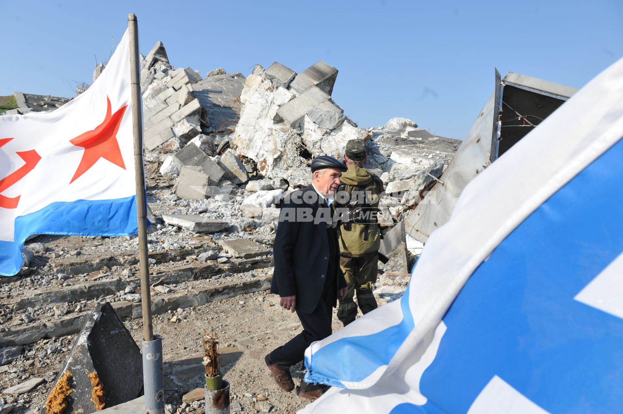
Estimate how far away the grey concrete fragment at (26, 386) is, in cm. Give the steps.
Endpoints: (3, 393), (43, 378)
Physical size ≈ 34.9 cm
Apparent size = √((43 - 3)² + (393 - 378)²) = 43 px
Focal length ≈ 410 px
Depth = focal length · physical size / apparent size = 410 · 34.9 / 43 = 332.8 cm
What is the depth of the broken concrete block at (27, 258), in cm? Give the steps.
Endpoints: (26, 247), (26, 267)
Physical size ≈ 25.2 cm
Apparent size = 267 - 247 = 20 px
Depth = focal length · physical size / apparent size = 410 · 25.2 / 20 = 516.6 cm
